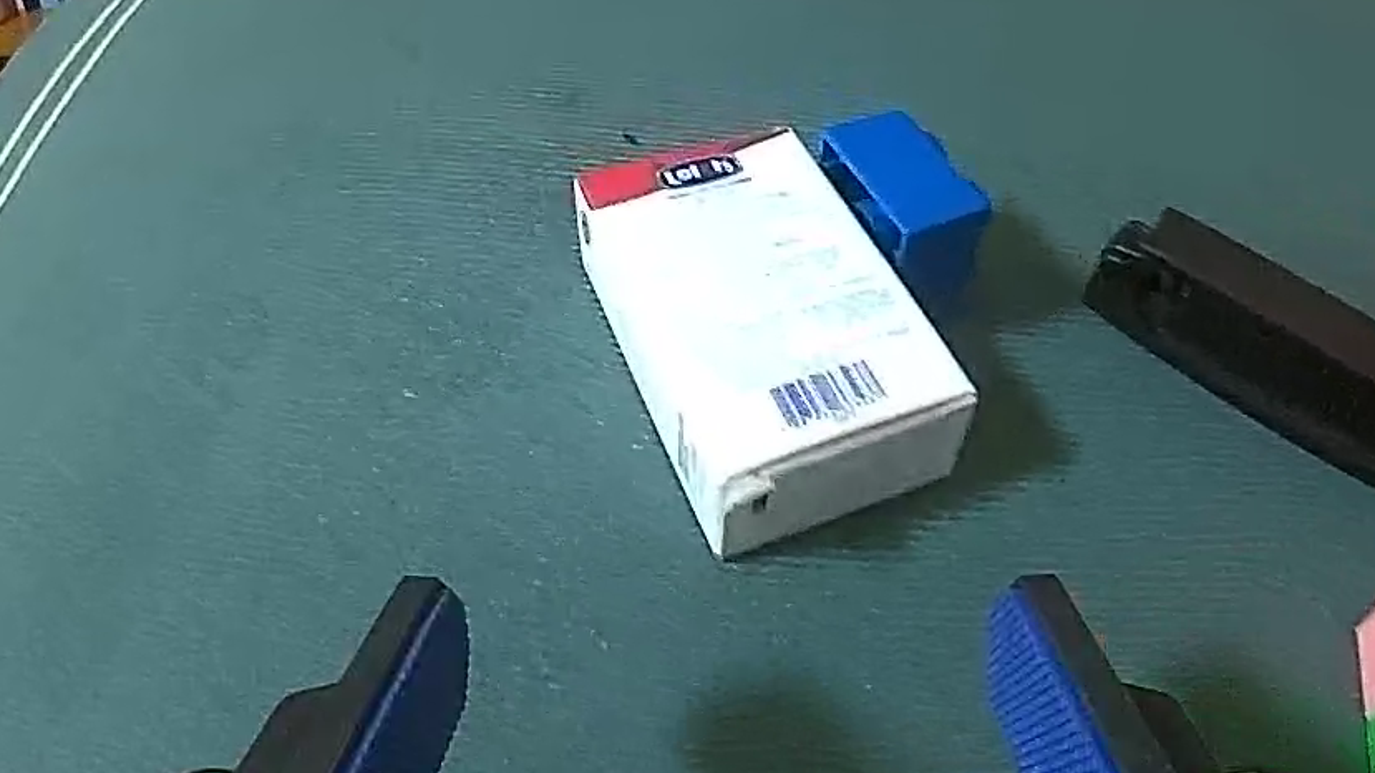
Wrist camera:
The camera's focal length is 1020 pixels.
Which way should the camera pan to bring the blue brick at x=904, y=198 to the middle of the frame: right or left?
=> right
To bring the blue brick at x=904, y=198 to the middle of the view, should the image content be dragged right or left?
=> left
